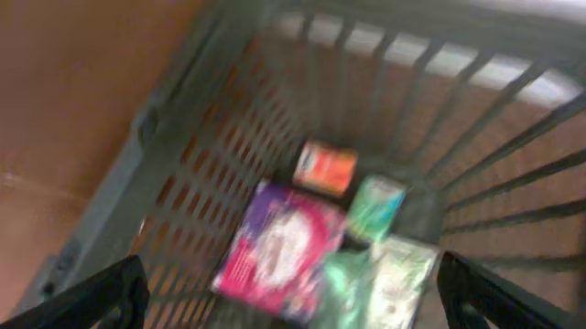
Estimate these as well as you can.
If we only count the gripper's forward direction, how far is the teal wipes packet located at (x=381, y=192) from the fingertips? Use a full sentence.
The fingertips would draw even with the teal wipes packet located at (x=381, y=192) after a forward move of 25.9 cm.
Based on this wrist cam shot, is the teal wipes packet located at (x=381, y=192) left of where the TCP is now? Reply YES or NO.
NO
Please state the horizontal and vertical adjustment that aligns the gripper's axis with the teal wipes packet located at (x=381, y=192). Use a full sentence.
Aligning the claw with the teal wipes packet located at (x=381, y=192) in the gripper's frame takes 11.2 cm right and 12.8 cm down.
